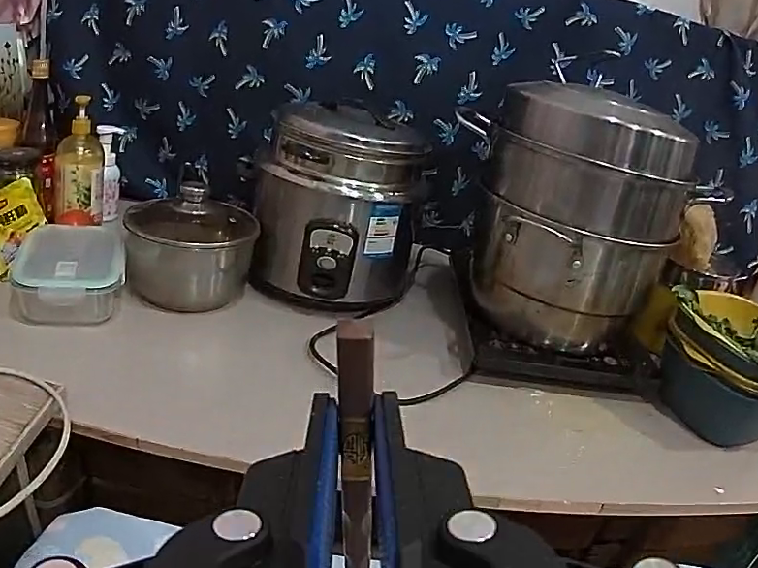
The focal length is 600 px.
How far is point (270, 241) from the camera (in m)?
0.820
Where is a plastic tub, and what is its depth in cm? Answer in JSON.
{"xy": [65, 278], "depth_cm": 65.8}
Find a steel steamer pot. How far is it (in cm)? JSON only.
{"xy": [587, 178], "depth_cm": 65.4}
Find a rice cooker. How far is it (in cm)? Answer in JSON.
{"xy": [340, 173], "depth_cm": 76.6}
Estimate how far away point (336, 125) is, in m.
0.774
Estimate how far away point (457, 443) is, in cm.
61.2
